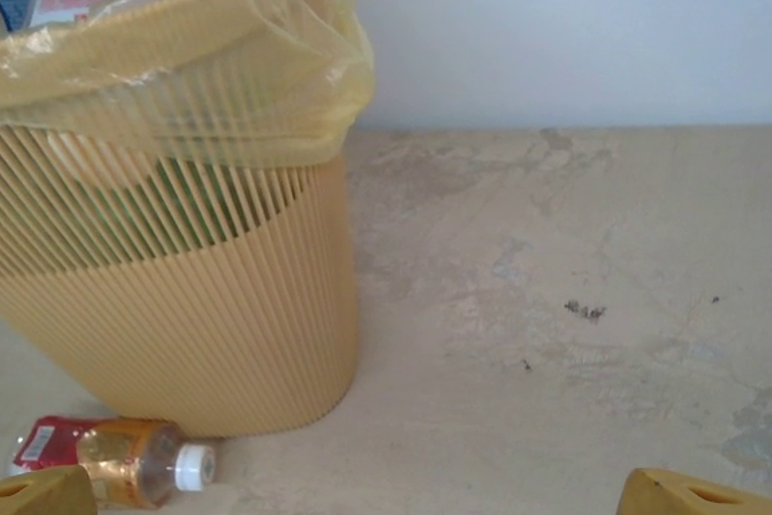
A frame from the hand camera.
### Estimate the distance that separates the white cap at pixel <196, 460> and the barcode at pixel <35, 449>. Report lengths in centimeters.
around 10.7cm

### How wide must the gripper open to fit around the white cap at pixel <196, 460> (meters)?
around 0.027m

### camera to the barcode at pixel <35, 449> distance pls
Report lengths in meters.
around 0.347m

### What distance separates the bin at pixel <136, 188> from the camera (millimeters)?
around 219mm

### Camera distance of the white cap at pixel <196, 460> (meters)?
around 0.348m

